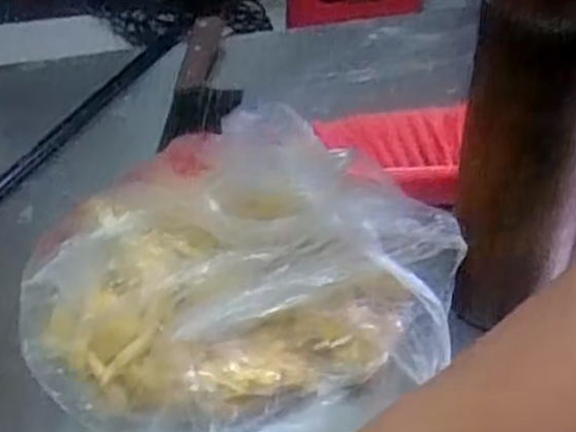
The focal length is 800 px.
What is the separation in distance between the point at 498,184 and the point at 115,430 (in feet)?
0.93

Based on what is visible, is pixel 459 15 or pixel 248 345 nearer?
pixel 248 345

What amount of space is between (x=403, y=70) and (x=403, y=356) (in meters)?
0.40

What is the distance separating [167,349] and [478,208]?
0.696ft

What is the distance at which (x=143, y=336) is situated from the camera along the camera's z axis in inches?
19.32

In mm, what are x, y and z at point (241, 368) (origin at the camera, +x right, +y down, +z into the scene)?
(-29, 96, 496)

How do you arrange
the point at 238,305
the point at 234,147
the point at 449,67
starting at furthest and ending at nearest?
the point at 449,67 → the point at 234,147 → the point at 238,305

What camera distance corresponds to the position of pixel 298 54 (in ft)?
2.82

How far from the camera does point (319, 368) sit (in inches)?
19.97

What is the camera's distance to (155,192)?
54.8cm

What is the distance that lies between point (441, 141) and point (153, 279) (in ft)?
0.94

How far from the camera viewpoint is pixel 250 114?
0.59 meters

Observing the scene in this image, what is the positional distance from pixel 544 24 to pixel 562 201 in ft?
0.40

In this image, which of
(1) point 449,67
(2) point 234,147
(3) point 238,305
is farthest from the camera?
(1) point 449,67

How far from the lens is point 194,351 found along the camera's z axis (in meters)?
0.49

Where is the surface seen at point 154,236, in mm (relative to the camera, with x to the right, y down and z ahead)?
(-92, 14, 545)

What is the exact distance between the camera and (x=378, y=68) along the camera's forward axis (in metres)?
0.84

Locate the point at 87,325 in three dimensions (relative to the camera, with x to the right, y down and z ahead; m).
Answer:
(-0.127, 0.070, 0.497)

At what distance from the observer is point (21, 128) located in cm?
81.7

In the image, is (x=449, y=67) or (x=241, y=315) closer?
(x=241, y=315)

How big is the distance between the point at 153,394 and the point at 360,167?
0.20 metres

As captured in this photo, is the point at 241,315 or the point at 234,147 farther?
the point at 234,147

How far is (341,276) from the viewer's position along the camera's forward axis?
48.7 cm
